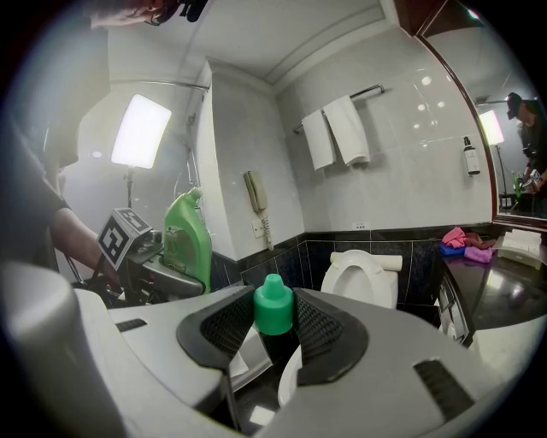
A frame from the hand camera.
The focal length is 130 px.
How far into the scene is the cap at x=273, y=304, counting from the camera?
~3.4 in
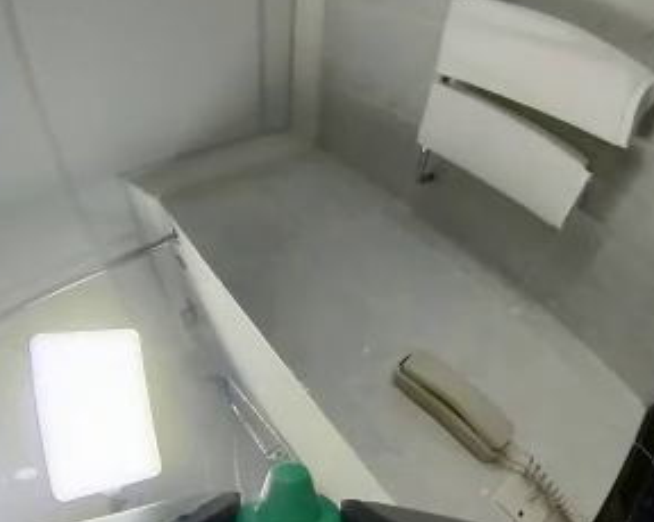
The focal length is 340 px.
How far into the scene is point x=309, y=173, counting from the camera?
~42.3 in
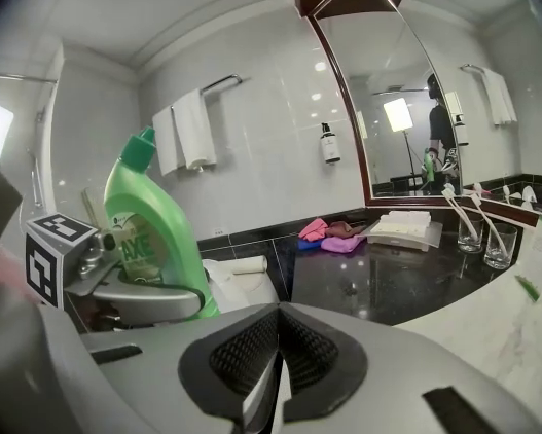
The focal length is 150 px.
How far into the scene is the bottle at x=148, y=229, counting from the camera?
~4.7 in
